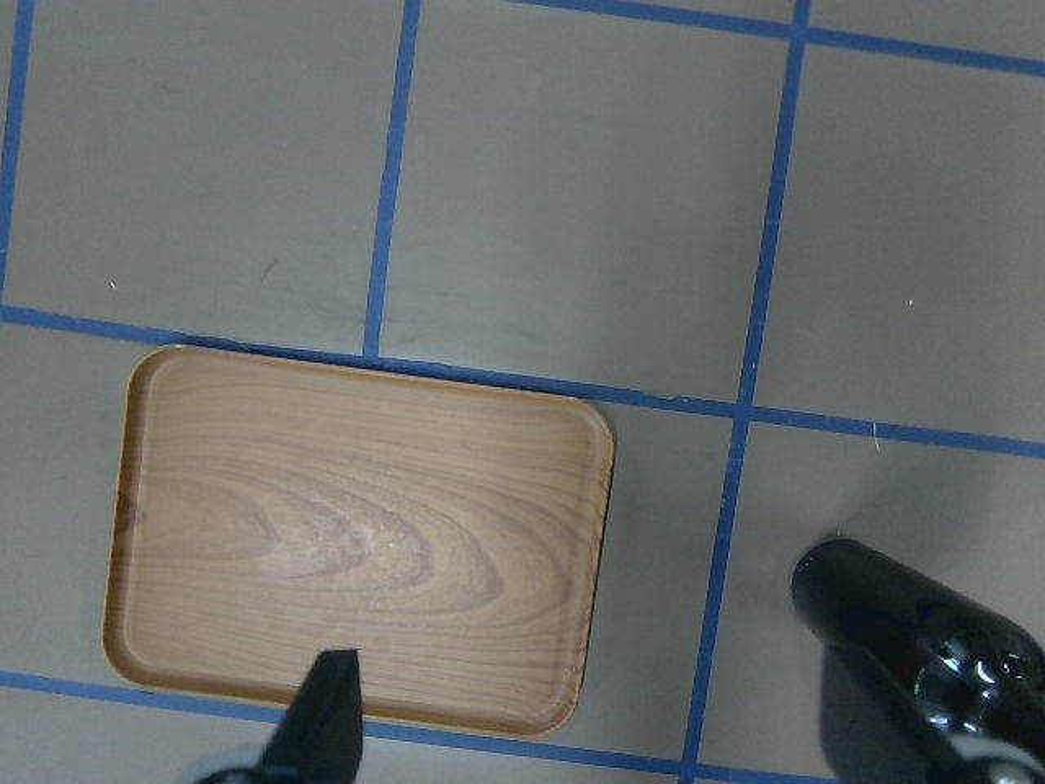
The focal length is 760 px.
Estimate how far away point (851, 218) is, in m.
0.481
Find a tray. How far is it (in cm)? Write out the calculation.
Location: (311, 507)
Edges: (117, 509), (594, 573)
Span in the image = √((594 - 117)² + (573 - 509)²) = 481 px
Physical span ≈ 31.0 cm
Distance = focal length · physical span / span in the image = 760 · 31.0 / 481 = 49.0 cm
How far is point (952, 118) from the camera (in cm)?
47.8
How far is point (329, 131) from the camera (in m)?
0.478
